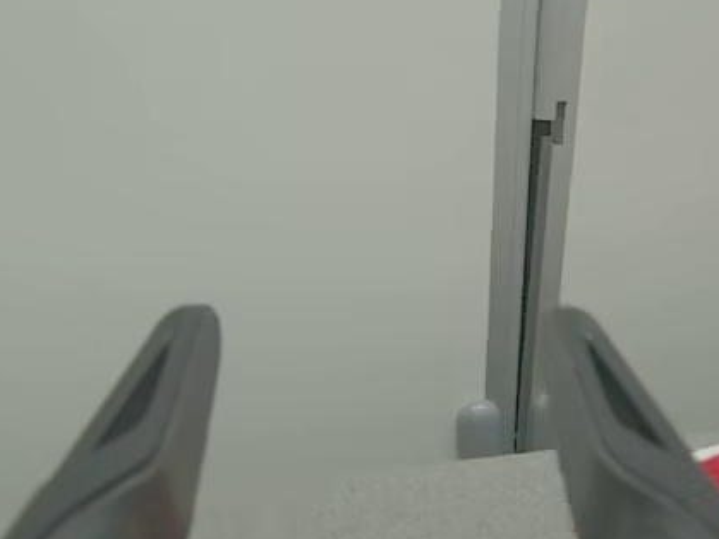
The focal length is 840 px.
pixel [551, 265] distance from viewpoint = 69.7 cm
which nearer pixel [452, 435] or pixel [193, 404] = Pixel [193, 404]
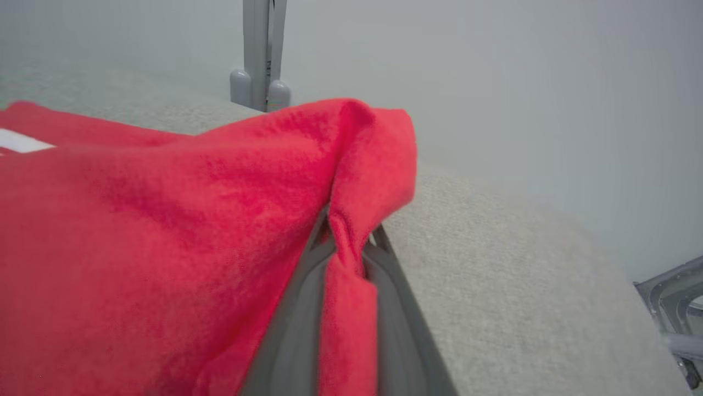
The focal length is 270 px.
pixel [124, 27] distance from viewpoint = 43.1 cm
which nearer pixel [619, 361] or pixel [638, 128] = Pixel [619, 361]
